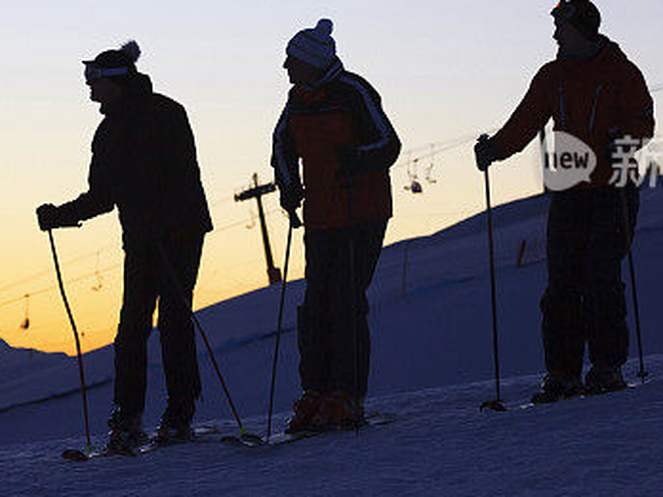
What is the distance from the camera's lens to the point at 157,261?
681 cm

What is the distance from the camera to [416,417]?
6.65 m

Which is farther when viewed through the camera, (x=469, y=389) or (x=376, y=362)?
(x=376, y=362)

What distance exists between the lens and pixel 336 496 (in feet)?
15.2

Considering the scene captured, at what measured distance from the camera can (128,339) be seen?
681 cm

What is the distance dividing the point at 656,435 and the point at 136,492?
6.30 ft

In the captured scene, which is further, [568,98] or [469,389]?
[469,389]

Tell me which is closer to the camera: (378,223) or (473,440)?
(473,440)

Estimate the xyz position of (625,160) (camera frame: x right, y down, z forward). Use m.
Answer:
(1.37, -0.42, 6.49)

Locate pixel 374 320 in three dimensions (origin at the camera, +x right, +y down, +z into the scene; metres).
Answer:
(0.74, 1.26, 24.13)

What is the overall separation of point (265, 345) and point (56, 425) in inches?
161

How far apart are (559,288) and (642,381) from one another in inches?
25.1

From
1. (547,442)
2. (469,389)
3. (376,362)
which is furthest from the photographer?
(376,362)

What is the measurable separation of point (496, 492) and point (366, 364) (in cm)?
244

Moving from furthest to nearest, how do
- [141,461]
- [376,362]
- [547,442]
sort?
[376,362] > [141,461] > [547,442]

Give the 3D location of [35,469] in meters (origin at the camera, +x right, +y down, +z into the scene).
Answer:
(-1.35, 1.01, 6.17)

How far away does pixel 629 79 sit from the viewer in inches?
255

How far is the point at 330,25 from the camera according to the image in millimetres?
6506

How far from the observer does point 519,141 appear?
6.69m

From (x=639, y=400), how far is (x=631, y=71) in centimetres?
163

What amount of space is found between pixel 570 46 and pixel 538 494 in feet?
9.35

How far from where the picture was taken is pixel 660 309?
2002 cm

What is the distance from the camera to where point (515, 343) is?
20281 mm
